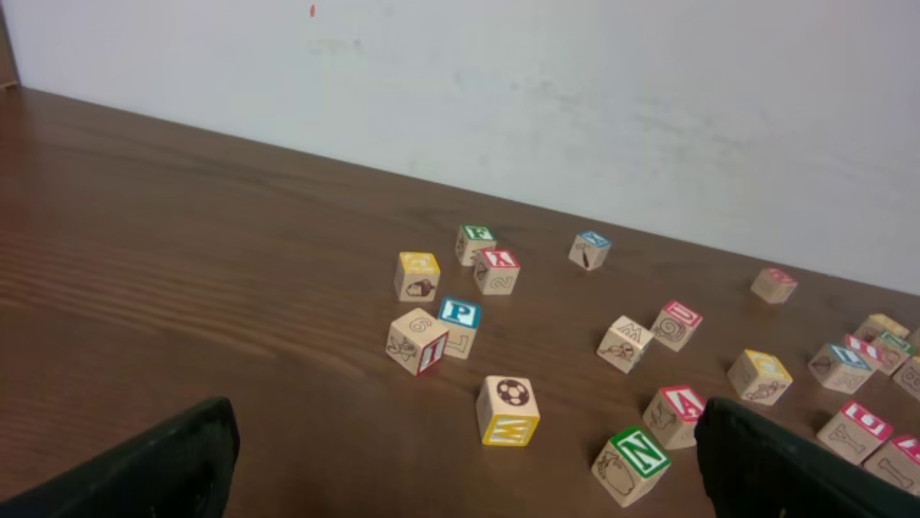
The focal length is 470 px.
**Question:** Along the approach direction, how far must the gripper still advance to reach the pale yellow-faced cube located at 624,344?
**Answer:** About 232 mm along the axis.

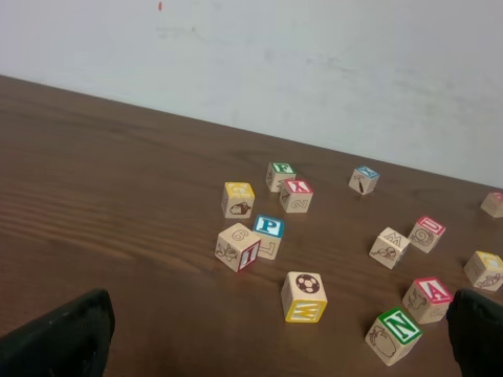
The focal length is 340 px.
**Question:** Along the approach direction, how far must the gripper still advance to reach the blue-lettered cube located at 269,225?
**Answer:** About 222 mm along the axis.

